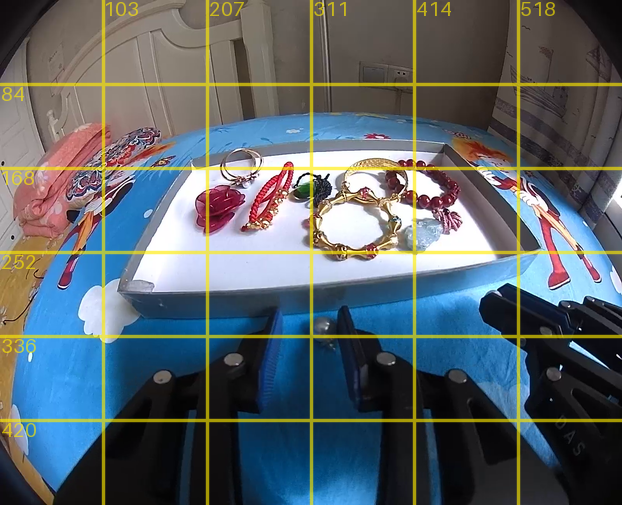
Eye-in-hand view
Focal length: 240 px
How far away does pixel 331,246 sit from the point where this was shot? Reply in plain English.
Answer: Around 0.159 m.
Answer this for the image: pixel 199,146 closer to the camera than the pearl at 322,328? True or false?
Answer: False.
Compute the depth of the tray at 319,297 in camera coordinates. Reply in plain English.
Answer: 0.121 m or so.
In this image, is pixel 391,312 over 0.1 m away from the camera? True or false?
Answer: True.
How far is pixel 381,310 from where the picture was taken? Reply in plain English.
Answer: Somewhere near 0.133 m.
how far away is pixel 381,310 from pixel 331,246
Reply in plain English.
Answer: My estimate is 0.053 m.
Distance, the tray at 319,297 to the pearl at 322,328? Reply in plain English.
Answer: Approximately 0.017 m.
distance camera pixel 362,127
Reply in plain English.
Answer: Approximately 0.338 m.
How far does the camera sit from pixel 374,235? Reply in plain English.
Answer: The camera is 0.171 m from pixel 374,235.
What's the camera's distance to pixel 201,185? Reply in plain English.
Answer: I'd say 0.221 m.
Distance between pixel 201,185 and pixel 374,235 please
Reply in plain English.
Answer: Roughly 0.175 m in a straight line.
